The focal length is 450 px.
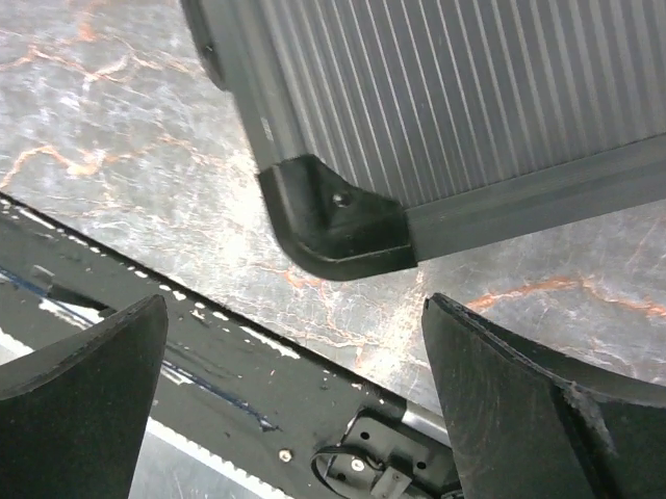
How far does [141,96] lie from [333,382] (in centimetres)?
22.6

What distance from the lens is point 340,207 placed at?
0.162 meters

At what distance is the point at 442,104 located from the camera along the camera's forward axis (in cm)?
14.6

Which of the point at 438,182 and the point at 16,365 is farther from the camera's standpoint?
the point at 438,182

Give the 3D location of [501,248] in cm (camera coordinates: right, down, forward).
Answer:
(9.3, 0.0, 25.7)

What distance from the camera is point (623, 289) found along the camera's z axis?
0.816 feet

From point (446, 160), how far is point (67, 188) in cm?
28.1

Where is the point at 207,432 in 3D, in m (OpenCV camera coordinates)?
(-0.096, 0.140, 0.335)

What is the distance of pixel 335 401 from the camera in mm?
305

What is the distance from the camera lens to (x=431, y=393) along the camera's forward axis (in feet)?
0.948

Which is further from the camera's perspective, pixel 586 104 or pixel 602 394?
pixel 586 104

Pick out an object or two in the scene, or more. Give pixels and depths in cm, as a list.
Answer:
- case [338, 218]: 16.3 cm

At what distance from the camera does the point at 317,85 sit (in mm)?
152

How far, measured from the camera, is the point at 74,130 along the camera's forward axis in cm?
29.8

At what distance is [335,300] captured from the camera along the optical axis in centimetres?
28.7

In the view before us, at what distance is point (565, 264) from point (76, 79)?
1.060 feet

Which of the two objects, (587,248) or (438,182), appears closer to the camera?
(438,182)

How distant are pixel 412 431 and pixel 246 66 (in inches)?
9.67
